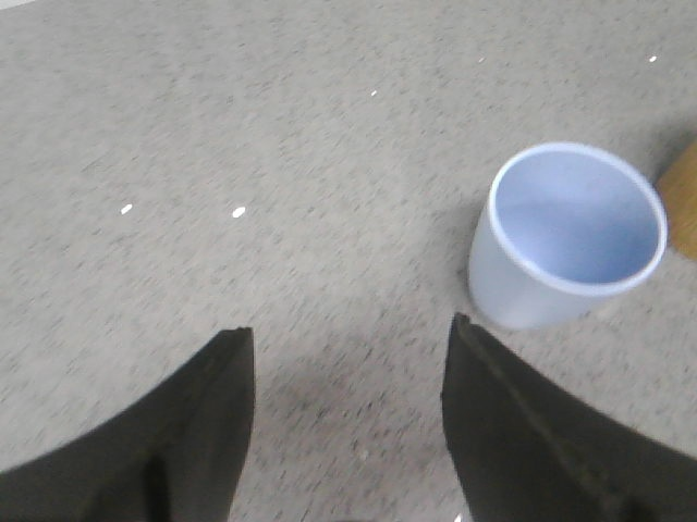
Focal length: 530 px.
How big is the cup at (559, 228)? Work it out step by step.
Physical span ≈ 10.1 cm
Endpoints: (468, 276), (648, 183)
Span in the image = √((648 − 468)² + (276 − 183)²) = 203 px
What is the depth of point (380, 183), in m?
0.37
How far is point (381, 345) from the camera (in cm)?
32.1
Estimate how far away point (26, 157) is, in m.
0.38
